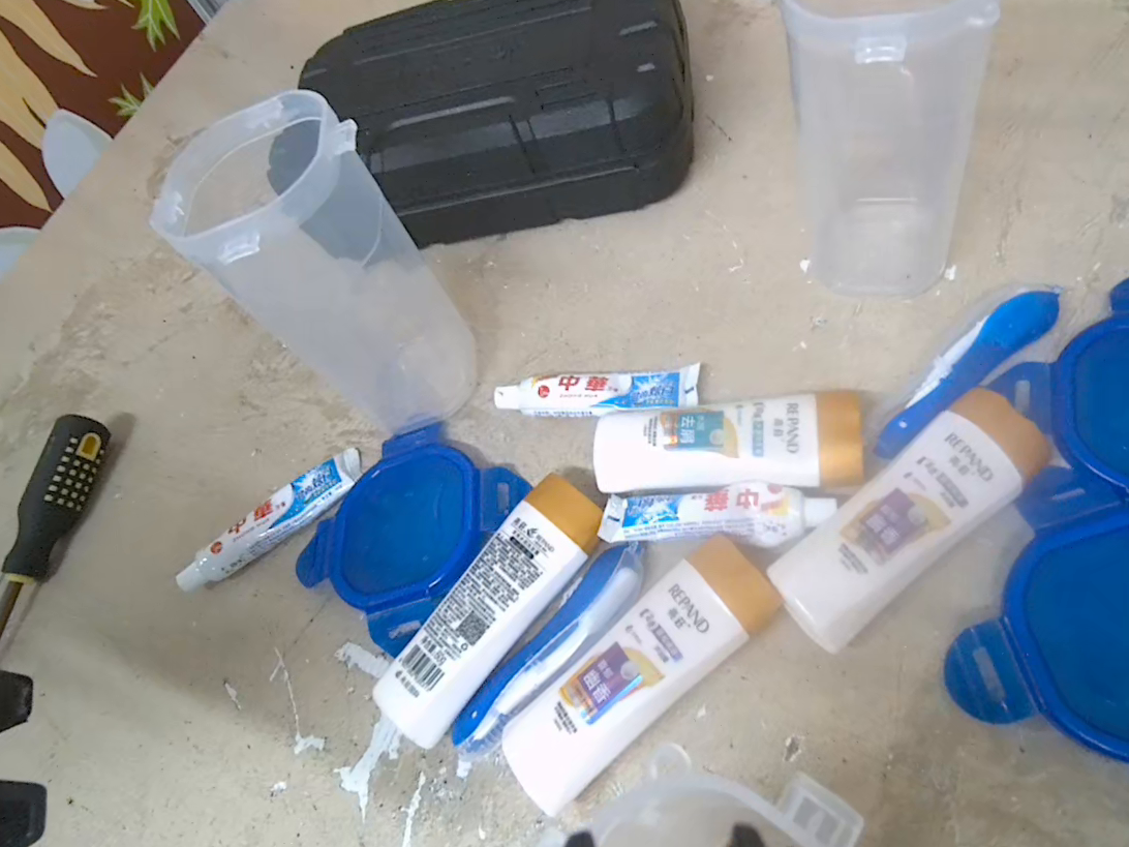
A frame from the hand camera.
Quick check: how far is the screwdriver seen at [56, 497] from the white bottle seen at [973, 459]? Close to 486 millimetres.
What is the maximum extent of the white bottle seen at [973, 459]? 120 millimetres.
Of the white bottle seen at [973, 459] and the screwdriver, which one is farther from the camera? The screwdriver is more distant.
